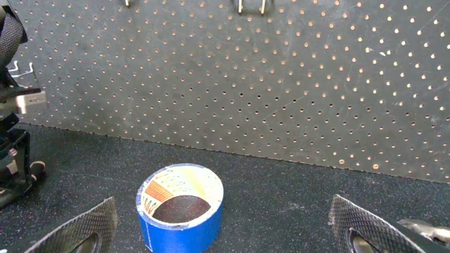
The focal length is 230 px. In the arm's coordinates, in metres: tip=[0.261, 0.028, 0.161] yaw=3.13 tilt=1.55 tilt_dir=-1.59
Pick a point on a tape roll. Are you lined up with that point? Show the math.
Tape roll: pixel (180, 192)
Going straight down, the gripper lands: below the picture
Offset right in the picture ≈ -0.048 m
Offset up in the picture ≈ 0.138 m
Picture right, in the arm's axes = (cos(yaw), sin(yaw)) = (cos(3.13), sin(3.13)) = (-1.000, 0.012)
Picture up, in the arm's axes = (-sin(yaw), cos(yaw)) = (-0.012, -1.000)
Move = offset right · picture right + offset up · picture up = -0.048 · (-1.000, 0.012) + 0.138 · (-0.012, -1.000) = (0.046, -0.139) m
Target = tip + move = (0.261, 0.028) + (0.046, -0.139) = (0.307, -0.111) m
Length of the move = √(0.046² + (-0.139)²) = 0.146 m
Lined up (within 0.02 m)? 0.146 ≥ 0.02, so no
